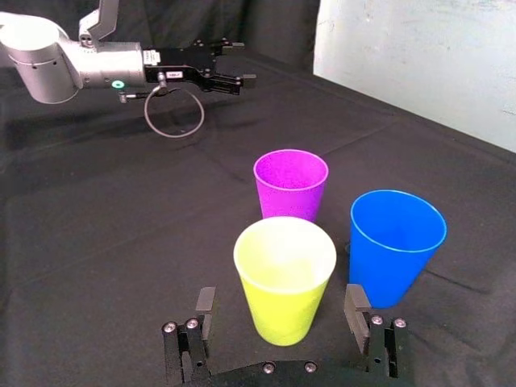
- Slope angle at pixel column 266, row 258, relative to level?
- 76°
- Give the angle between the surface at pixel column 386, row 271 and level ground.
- 81°
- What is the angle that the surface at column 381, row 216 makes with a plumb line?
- 4°
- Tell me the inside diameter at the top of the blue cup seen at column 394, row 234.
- 6 cm
